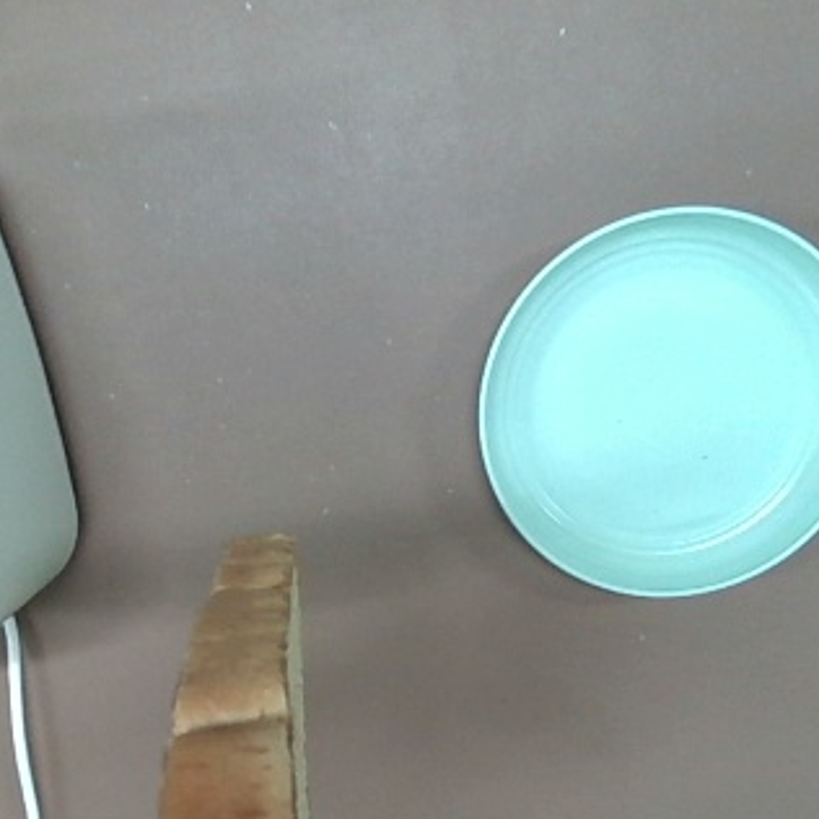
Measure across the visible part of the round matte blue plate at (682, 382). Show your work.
Actual span ≈ 20.0 cm
Edge pixels: (679, 208), (679, 594)
Span in pixels = 594 − 208 = 386 px
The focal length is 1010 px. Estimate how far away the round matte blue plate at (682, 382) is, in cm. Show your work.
Distance from the camera = focal length × actual span / span in pixels = 1010 × 20.0 / 386 = 52.3 cm
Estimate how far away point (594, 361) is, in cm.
52.7
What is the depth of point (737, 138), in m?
0.497
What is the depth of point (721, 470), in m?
0.536
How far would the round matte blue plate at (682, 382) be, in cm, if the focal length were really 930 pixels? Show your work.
Distance from the camera = focal length × actual span / span in pixels = 930 × 20.0 / 386 = 48.2 cm
